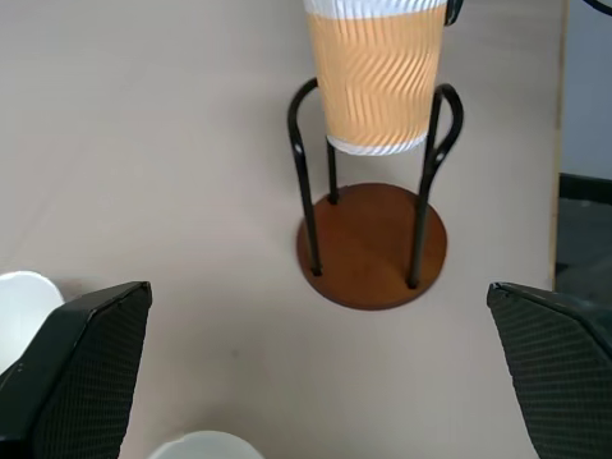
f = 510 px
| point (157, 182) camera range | 41.8 cm |
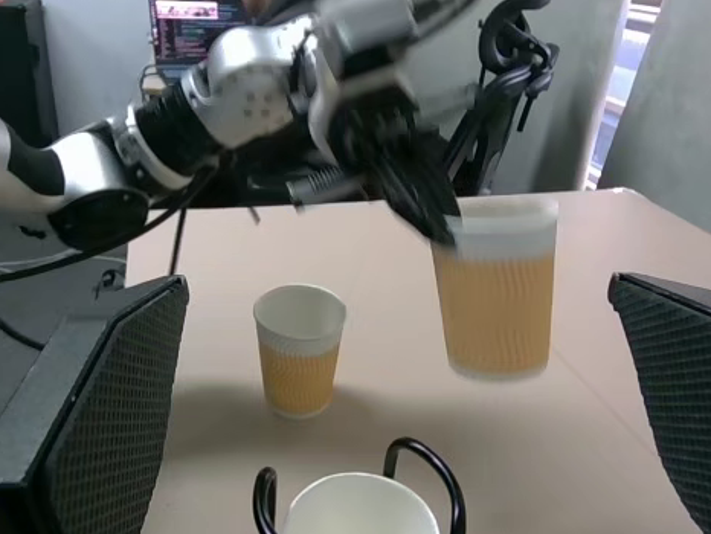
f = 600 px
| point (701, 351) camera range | 8.2 cm |
